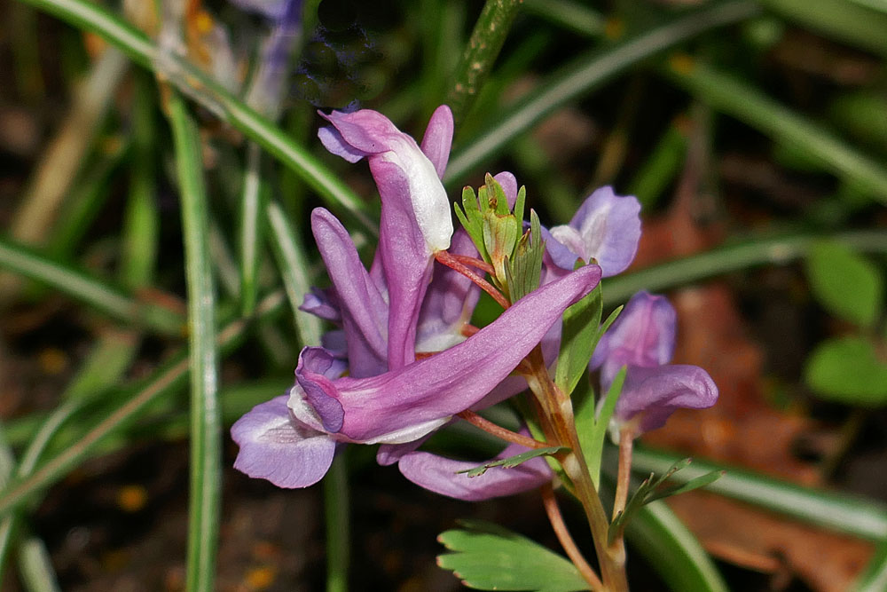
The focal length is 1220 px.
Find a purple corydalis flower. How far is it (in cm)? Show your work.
Position in the image: (394, 390)
Edges: (237, 462), (599, 279)
Apparent size = √((599 − 237)² + (462 − 279)²) = 406 px
Actual size ≈ 2.2 cm
Distance = focal length × actual size ÷ apparent size = 1220 × 2.2 ÷ 406 = 6.6 cm
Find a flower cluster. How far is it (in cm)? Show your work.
Position in the image: (434, 333)
Edges: (231, 429), (661, 297)
Apparent size = √((661 − 231)² + (429 − 297)²) = 450 px
Actual size ≈ 2.6 cm
Distance = focal length × actual size ÷ apparent size = 1220 × 2.6 ÷ 450 = 7.0 cm
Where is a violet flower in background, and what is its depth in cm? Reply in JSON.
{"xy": [649, 365], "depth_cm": 8.0}
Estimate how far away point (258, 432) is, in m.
0.070
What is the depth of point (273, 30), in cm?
11.5
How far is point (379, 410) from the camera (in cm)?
6.8
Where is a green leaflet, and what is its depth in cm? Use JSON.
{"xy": [658, 493], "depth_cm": 7.1}
